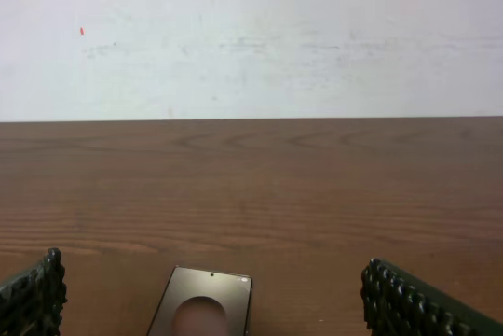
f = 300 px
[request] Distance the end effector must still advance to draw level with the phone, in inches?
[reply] 4.1
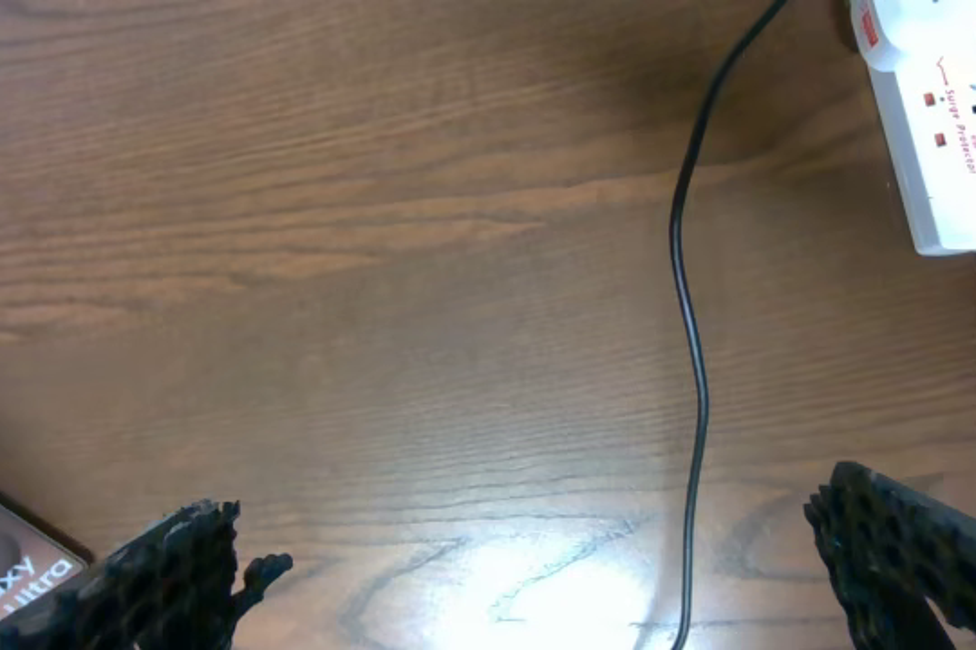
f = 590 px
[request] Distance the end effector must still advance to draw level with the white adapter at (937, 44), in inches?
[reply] 9.5
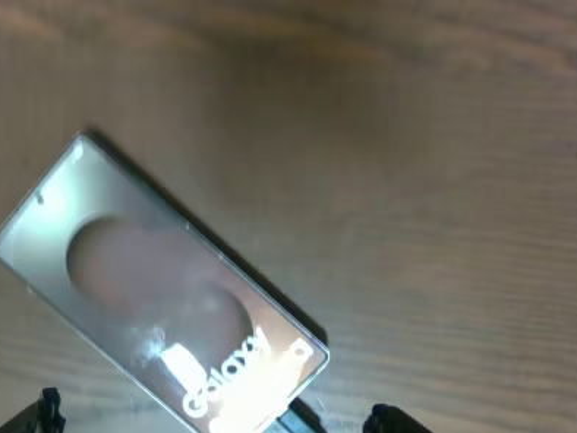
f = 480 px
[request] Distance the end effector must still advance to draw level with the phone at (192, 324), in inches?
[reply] 5.0
